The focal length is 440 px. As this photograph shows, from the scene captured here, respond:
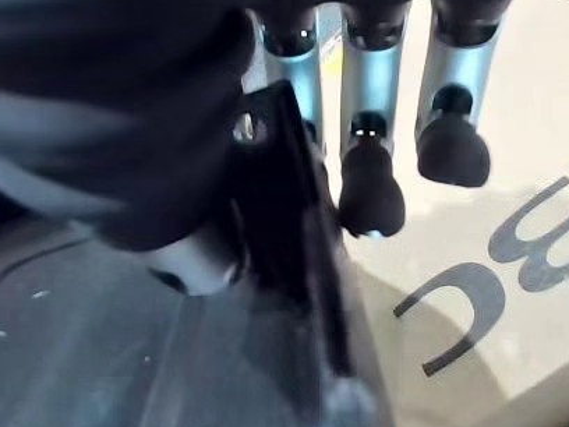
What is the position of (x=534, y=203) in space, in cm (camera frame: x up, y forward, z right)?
(0.5, 22.3, 12.8)

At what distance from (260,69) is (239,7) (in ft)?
0.231

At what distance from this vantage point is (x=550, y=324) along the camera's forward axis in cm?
19.9

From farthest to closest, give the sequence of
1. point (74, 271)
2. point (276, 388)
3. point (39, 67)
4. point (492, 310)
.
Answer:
1. point (492, 310)
2. point (74, 271)
3. point (276, 388)
4. point (39, 67)

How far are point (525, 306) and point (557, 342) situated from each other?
20 millimetres

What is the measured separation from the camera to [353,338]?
0.226 ft

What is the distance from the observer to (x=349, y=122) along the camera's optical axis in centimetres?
12.1

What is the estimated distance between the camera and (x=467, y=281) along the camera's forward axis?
0.759 feet

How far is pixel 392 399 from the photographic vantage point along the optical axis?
0.764 feet

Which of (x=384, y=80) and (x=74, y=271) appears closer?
(x=384, y=80)

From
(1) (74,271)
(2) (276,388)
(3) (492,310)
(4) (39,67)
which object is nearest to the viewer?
(4) (39,67)

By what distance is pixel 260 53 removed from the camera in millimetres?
127

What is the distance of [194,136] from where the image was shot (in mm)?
68

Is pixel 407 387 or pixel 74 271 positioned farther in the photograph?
pixel 407 387

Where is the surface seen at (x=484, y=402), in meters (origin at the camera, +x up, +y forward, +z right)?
(-0.087, 0.206, 0.093)

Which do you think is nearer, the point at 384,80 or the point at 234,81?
the point at 234,81

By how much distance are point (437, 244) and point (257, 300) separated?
170 mm

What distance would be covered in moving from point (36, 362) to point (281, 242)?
0.097m

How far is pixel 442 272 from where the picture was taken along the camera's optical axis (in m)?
0.242

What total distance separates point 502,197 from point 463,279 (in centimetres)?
5.0

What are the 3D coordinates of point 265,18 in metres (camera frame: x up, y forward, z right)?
(0.042, 0.094, -0.004)

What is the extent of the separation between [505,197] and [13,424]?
0.236m

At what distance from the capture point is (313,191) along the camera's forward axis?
0.095 m
